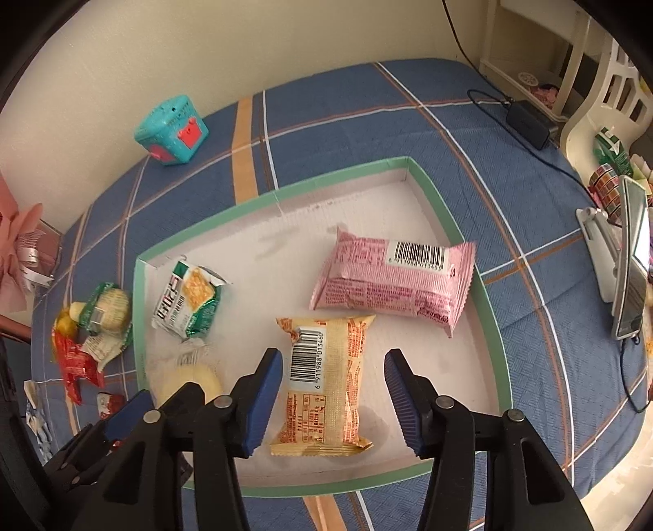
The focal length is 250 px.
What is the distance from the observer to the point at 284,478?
0.153 metres

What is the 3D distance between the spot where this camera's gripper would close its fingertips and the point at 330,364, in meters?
0.015

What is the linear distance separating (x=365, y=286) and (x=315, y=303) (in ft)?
0.135

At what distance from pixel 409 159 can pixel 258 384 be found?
199 mm

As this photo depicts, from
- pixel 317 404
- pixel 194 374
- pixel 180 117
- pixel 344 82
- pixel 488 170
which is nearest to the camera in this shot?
pixel 317 404

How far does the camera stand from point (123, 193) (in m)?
0.303

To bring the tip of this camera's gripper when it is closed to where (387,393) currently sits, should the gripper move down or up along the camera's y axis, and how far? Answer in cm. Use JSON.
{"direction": "down", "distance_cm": 3.9}

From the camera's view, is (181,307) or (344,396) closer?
(344,396)

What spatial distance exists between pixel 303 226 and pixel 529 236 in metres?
0.214

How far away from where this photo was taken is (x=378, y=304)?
0.159 metres

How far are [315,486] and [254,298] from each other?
15.6 centimetres

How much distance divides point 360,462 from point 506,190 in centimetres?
27.8

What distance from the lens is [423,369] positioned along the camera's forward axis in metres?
0.166

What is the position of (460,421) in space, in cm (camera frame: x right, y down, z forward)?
(4.2, 4.3, 6.4)

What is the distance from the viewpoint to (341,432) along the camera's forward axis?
5.02 inches

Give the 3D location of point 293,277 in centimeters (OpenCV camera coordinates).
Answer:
(-3.1, -0.8, 20.2)

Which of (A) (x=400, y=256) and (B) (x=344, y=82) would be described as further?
(B) (x=344, y=82)

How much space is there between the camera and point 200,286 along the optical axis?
18.6cm

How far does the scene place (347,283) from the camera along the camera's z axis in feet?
0.531

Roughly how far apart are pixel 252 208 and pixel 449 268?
16.7 centimetres

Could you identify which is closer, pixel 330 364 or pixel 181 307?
pixel 330 364

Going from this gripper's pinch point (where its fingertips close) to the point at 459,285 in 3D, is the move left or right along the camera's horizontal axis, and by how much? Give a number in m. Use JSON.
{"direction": "right", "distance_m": 0.082}

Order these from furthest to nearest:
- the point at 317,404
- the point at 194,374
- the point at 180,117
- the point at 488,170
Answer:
the point at 180,117, the point at 488,170, the point at 194,374, the point at 317,404

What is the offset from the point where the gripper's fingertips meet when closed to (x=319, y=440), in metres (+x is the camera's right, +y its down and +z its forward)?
(-0.008, 0.053, -0.002)

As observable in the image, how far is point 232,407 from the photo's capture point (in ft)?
0.238

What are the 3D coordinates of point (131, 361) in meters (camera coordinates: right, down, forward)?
(-0.228, 0.084, 0.211)

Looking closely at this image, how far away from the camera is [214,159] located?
26.5cm
